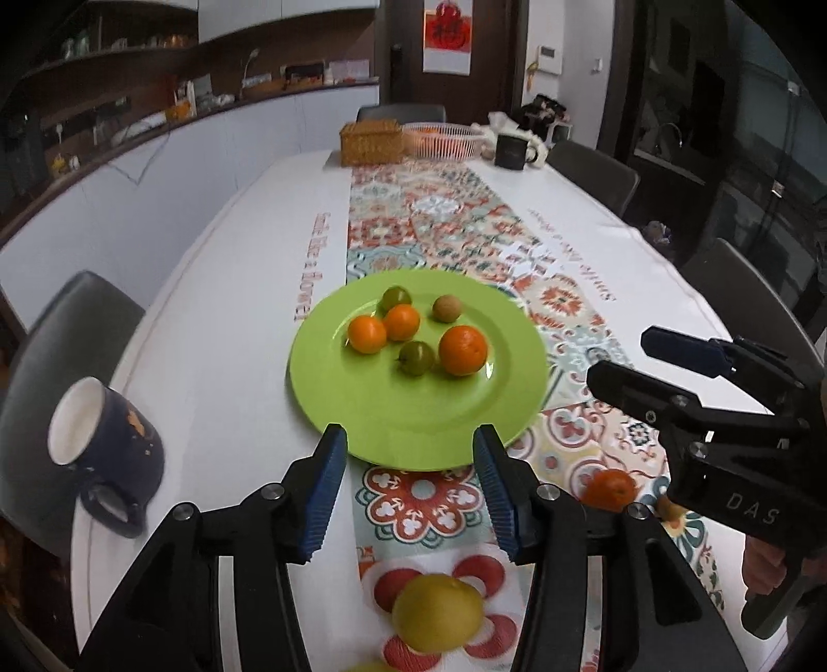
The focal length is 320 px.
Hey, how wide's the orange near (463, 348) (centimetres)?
3.9 cm
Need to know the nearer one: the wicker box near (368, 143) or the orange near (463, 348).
The orange is nearer the lens.
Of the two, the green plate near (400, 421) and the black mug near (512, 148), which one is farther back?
The black mug is the more distant one.
